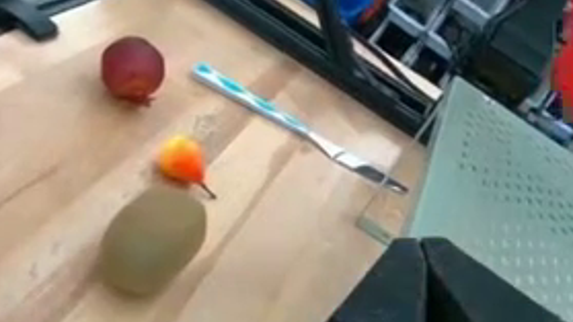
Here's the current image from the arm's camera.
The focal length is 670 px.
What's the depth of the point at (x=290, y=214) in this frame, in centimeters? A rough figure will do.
about 52 cm
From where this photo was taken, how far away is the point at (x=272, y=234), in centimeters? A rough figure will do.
about 49 cm
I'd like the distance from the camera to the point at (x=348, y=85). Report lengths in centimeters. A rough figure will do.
about 73 cm
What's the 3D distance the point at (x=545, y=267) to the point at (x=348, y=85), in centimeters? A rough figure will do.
about 44 cm
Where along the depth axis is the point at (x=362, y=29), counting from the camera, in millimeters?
about 2542 mm
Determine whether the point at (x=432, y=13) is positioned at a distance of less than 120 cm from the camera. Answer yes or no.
no
